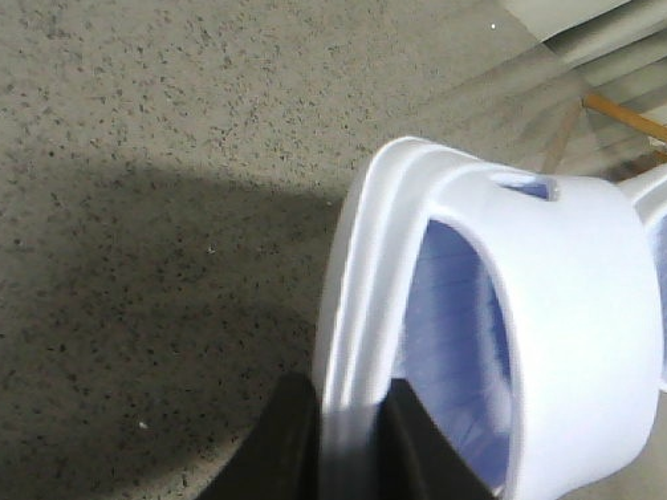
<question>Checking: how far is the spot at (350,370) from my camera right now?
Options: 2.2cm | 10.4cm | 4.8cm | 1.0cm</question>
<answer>10.4cm</answer>
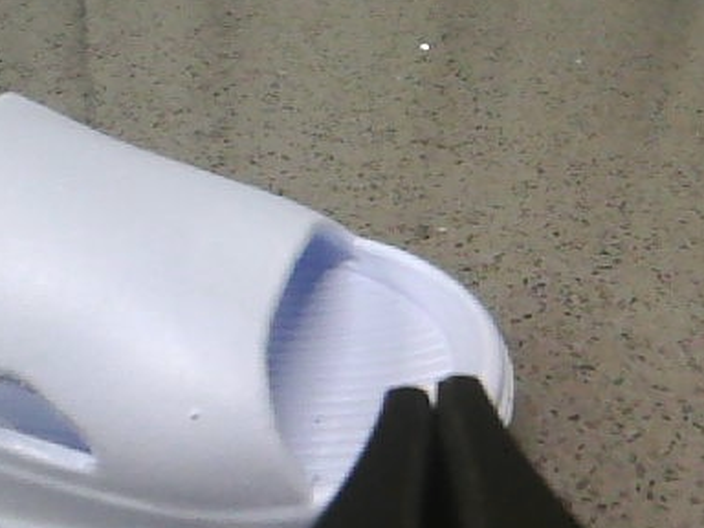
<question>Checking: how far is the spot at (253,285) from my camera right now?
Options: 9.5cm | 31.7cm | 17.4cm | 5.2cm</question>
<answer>17.4cm</answer>
